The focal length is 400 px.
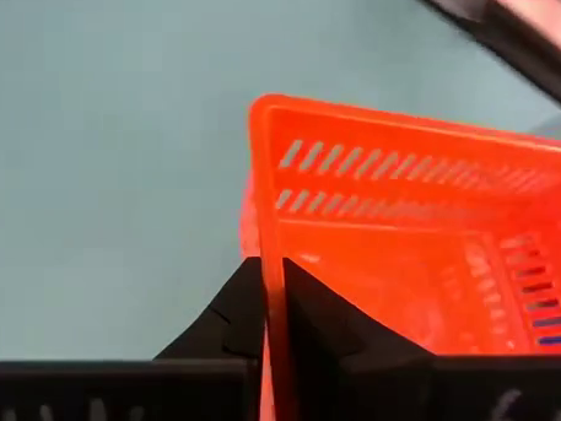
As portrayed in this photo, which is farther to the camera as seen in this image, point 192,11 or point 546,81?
point 546,81

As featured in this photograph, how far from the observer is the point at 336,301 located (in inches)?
3.15

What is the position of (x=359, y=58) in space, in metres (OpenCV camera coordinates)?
(0.068, -0.134, 0.362)

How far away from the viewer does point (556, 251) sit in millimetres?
202

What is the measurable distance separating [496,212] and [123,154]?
0.217 metres

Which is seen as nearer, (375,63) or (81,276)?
(81,276)

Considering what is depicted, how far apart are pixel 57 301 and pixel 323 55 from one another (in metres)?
0.278

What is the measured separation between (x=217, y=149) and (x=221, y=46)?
88 millimetres

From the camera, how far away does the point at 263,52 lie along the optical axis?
32.6 centimetres

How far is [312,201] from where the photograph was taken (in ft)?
0.544

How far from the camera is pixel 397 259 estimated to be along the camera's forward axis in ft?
0.624

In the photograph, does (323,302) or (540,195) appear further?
(540,195)

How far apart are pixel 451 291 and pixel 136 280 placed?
6.85 inches

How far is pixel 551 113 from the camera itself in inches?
17.15

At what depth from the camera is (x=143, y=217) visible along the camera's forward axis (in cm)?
25.4

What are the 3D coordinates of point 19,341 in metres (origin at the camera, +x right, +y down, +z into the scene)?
(-0.145, 0.073, 0.210)

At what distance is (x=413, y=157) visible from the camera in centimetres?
15.2

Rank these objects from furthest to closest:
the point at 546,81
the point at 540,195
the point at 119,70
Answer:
the point at 546,81 → the point at 119,70 → the point at 540,195

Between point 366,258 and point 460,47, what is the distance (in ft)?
1.069

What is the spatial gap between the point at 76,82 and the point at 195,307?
0.559 ft

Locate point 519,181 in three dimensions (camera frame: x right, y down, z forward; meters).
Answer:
(0.100, -0.012, 0.180)

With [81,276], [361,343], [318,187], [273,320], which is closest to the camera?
[361,343]

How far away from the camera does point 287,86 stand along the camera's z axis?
0.325m
